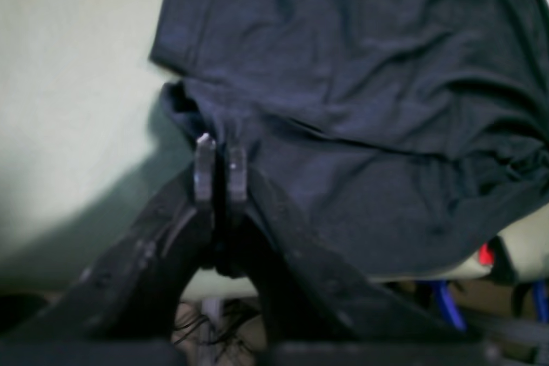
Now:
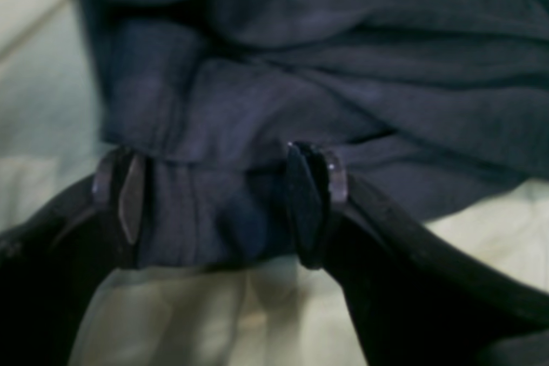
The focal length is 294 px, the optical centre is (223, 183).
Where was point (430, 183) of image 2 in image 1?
out of view
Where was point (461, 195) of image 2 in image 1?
out of view
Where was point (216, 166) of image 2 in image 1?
out of view
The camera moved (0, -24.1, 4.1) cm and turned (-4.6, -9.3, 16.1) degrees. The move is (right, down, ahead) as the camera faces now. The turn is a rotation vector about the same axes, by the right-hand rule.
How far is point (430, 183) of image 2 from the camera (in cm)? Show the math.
Same point in image 1: out of view, so can't triangulate
Depth by eye ≈ 13.6 cm
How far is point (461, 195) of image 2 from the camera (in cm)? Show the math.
Same point in image 1: out of view, so can't triangulate
Depth by eye ≈ 13.8 cm
